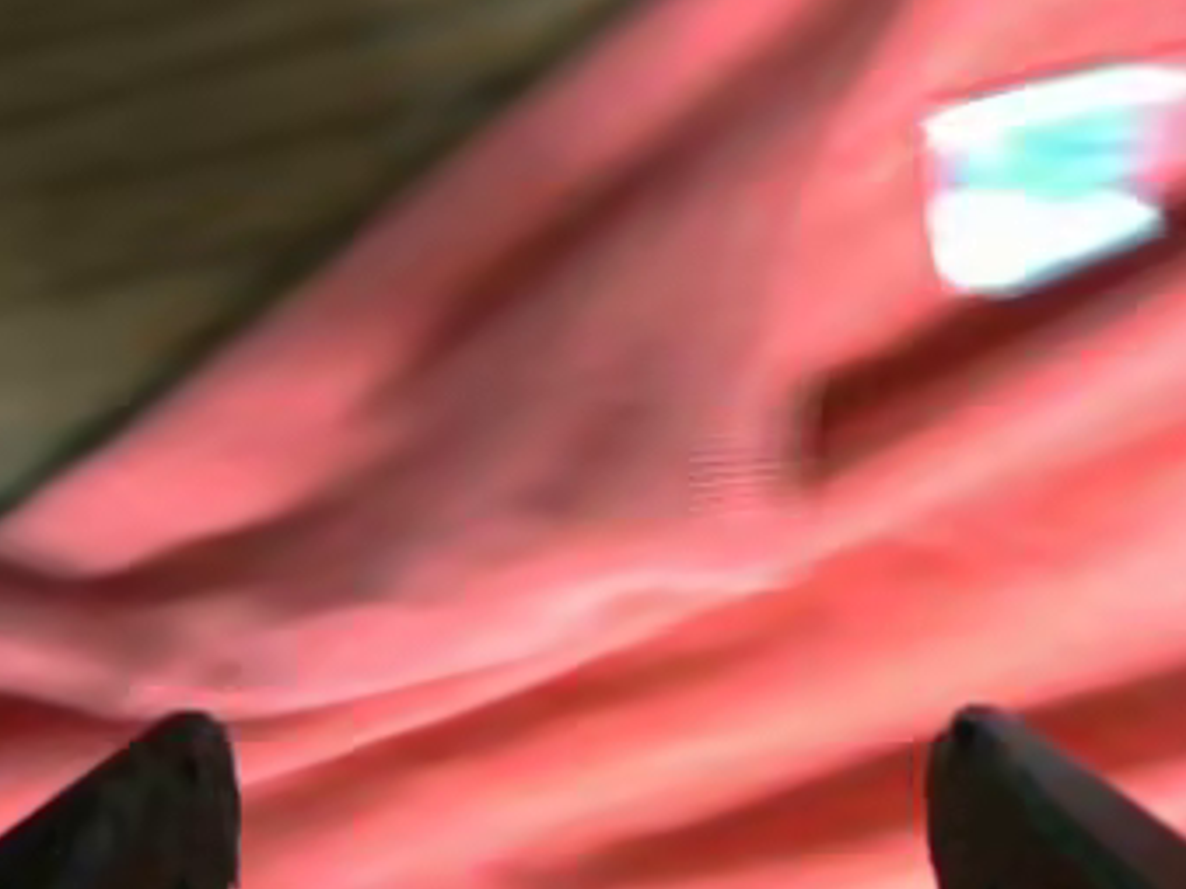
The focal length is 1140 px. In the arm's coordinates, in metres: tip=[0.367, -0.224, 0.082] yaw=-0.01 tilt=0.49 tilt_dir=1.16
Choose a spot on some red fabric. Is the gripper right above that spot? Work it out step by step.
Red fabric: at (634, 502)
Where the gripper would land: (468, 577)
Offset right in the image ≈ 0.027 m
Offset up in the image ≈ 0.011 m
Image right, in the arm's axes = (cos(yaw), sin(yaw)) = (cos(-0.01), sin(-0.01)) = (1.000, -0.010)
Image up, in the arm's axes = (-sin(yaw), cos(yaw)) = (0.010, 1.000)
Move = offset right × image right + offset up × image up = 0.027 × (1.000, -0.010) + 0.011 × (0.010, 1.000) = (0.027, 0.011) m
New position = tip + move = (0.367, -0.224) + (0.027, 0.011) = (0.394, -0.213) m
Distance to move = √(0.027² + 0.011²) = 0.029 m
Lined up (within 0.02 m)? 0.029 ≥ 0.02, so no
